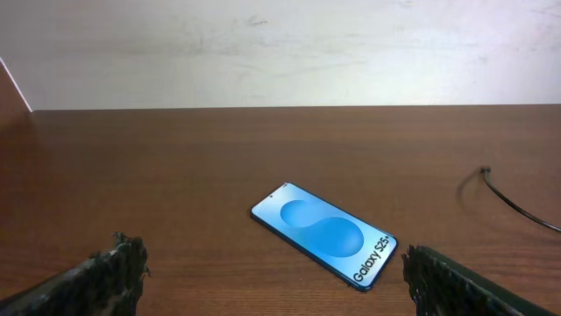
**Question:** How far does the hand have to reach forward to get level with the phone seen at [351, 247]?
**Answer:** ~15.6 cm

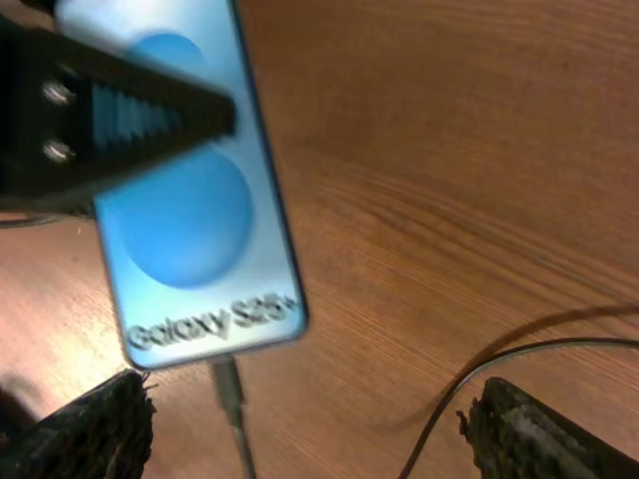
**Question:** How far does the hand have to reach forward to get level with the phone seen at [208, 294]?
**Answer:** ~6.4 cm

